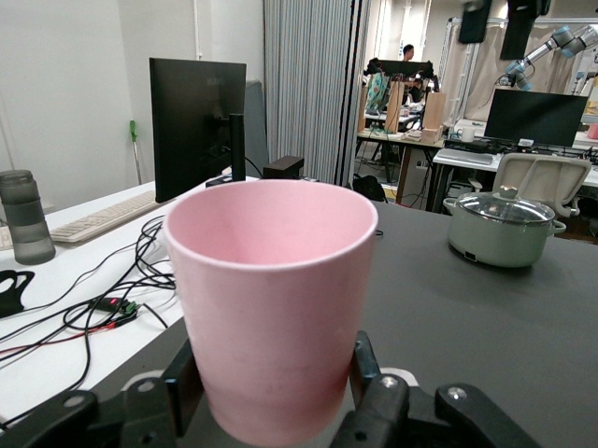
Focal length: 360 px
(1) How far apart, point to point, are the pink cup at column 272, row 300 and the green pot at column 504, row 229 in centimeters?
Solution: Roughly 93.8 cm in a straight line.
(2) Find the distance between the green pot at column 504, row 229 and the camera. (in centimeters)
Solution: Roughly 88.0 cm.
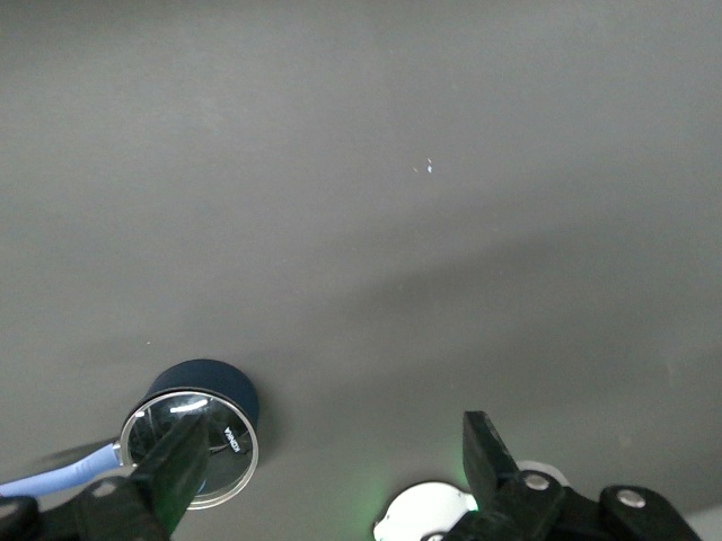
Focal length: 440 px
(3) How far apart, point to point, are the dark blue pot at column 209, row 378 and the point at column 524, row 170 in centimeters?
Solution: Roughly 50.5 cm in a straight line.
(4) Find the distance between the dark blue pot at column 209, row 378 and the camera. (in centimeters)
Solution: Roughly 58.3 cm.
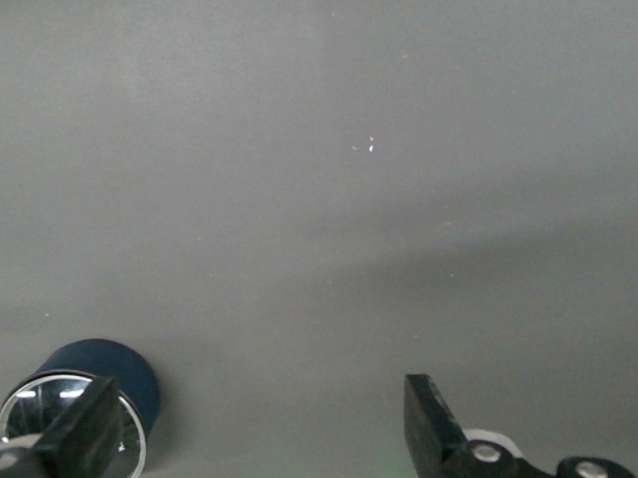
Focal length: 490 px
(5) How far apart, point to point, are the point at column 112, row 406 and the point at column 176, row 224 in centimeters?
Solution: Roughly 44.1 cm in a straight line.
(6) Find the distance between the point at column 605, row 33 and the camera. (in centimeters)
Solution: Roughly 52.4 cm.
